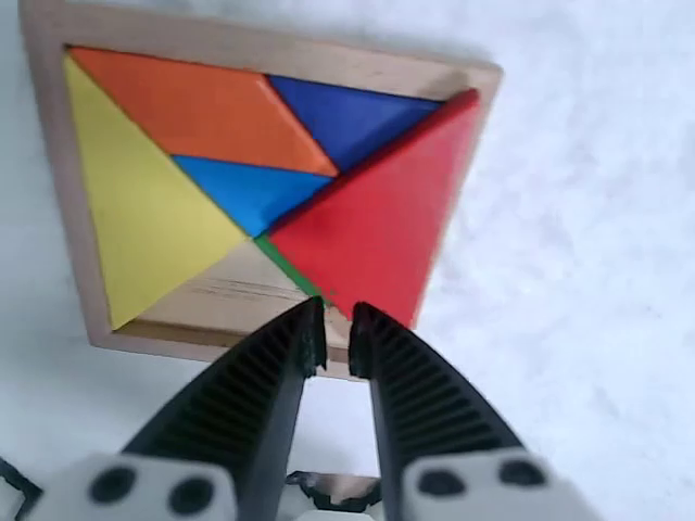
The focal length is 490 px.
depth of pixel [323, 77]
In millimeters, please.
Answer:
129 mm.
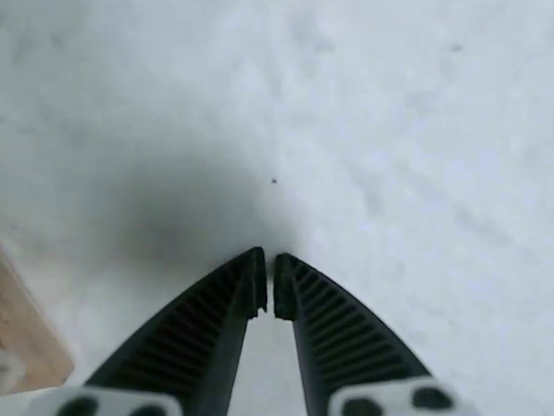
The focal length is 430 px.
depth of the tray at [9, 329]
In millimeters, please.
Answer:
132 mm.
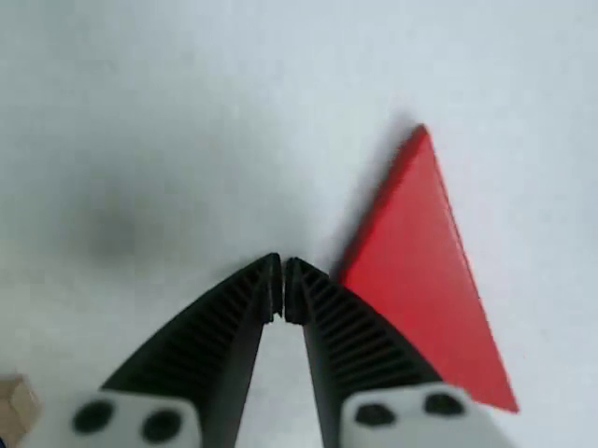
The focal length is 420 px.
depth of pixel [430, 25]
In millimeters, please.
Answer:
108 mm.
